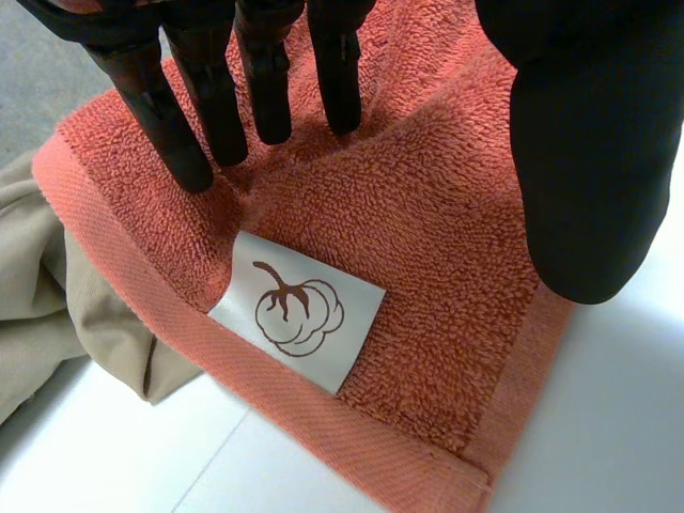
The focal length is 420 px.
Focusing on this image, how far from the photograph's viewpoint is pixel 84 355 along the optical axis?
0.217 metres

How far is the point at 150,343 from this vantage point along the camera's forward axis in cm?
19.2

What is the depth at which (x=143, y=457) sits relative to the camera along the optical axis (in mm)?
160

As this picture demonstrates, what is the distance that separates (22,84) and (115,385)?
48.2 cm

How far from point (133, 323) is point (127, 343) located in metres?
0.012

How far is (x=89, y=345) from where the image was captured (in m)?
0.181

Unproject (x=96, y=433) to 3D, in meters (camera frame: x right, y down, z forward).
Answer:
(-0.107, 0.075, 0.180)

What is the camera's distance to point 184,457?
14.9 centimetres

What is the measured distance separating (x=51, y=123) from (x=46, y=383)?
43.6 cm

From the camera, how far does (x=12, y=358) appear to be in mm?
196

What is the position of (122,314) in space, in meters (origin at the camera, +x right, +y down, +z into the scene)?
(-0.102, 0.025, 0.192)

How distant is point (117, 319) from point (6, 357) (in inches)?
2.29

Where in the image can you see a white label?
(297, 311)

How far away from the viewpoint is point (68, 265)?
0.190 m

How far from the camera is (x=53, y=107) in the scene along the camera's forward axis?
0.515 metres
